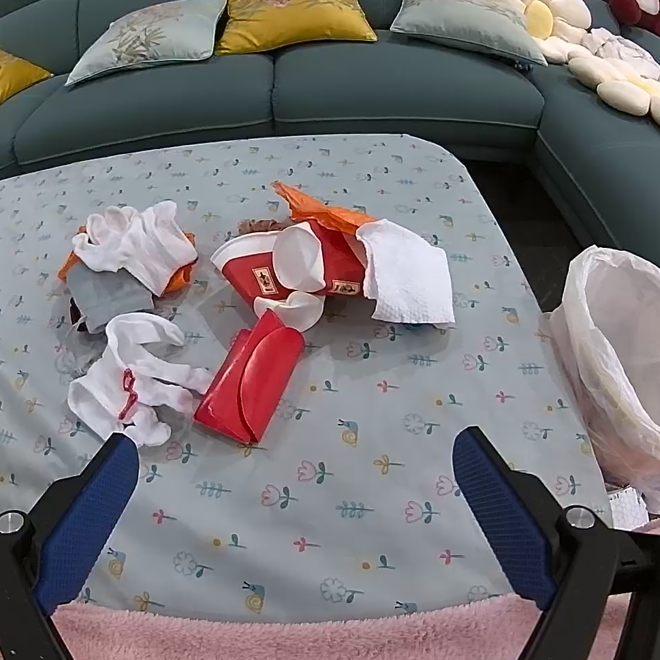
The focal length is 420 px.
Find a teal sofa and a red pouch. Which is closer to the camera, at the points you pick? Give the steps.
Teal sofa: pixel (278, 88), depth ≈ 87.0 cm
Red pouch: pixel (246, 385), depth ≈ 28.4 cm
Compare the depths: 28.4 < 87.0
Closer: red pouch
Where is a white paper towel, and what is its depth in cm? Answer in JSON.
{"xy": [409, 280], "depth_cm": 32.4}
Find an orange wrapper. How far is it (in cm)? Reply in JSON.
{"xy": [323, 209], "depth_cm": 34.9}
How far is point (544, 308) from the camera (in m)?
0.898
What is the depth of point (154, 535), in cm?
24.6
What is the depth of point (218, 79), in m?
0.875
